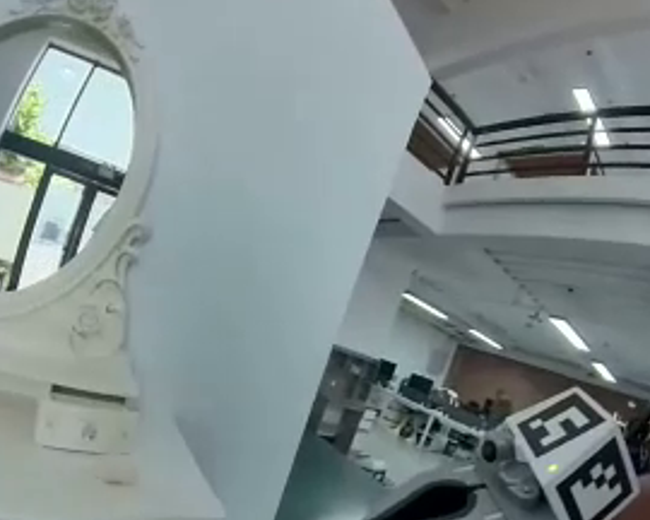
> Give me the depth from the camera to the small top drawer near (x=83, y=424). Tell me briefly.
The depth is 0.51 m.
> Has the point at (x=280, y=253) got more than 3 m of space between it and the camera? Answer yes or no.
no
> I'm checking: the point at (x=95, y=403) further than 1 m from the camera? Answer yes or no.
no
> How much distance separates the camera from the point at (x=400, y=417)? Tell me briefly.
Its depth is about 5.08 m.
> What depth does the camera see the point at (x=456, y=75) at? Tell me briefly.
It's 3.74 m away.
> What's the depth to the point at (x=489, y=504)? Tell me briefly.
Maybe 0.20 m.
